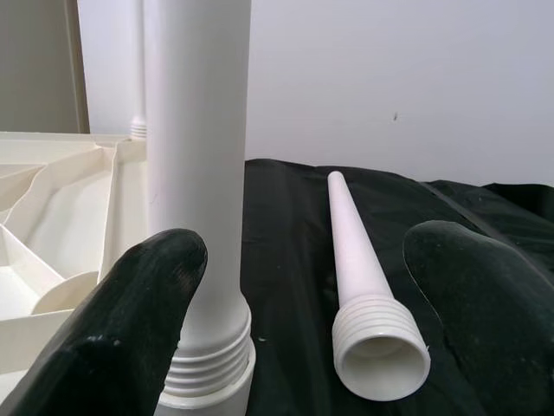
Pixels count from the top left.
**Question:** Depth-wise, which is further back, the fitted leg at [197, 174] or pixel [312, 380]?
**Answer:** It's pixel [312, 380].

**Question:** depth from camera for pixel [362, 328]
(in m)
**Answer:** Approximately 0.176 m.

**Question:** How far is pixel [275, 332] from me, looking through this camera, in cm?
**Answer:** It's roughly 20.9 cm from the lens.

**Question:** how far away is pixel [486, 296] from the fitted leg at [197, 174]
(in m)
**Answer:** About 0.091 m.

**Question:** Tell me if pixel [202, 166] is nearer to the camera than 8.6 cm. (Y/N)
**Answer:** N

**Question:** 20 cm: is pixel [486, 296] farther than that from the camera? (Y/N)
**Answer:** N

